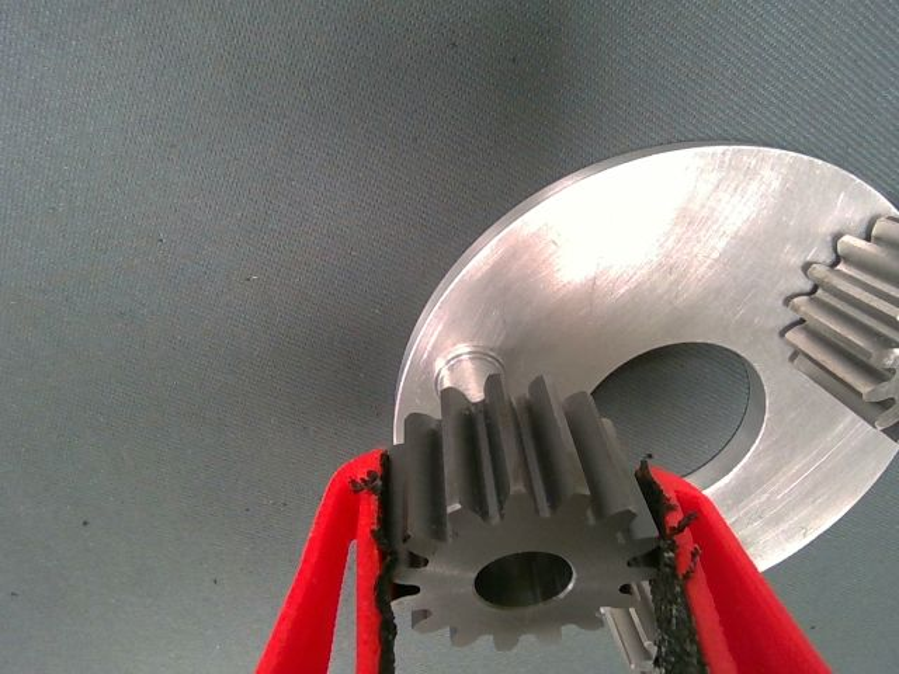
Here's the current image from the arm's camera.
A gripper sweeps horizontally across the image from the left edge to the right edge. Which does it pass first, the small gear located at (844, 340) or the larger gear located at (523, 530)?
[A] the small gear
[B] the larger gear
B
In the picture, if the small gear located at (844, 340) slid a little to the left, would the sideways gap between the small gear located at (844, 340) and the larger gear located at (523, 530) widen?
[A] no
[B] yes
A
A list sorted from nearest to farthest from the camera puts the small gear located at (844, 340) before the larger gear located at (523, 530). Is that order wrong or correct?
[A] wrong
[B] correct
A
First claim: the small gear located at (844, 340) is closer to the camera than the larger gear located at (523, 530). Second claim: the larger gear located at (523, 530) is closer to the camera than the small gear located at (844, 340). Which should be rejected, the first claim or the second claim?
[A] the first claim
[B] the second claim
A
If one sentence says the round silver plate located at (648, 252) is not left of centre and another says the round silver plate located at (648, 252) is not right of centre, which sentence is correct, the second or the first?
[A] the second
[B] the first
B
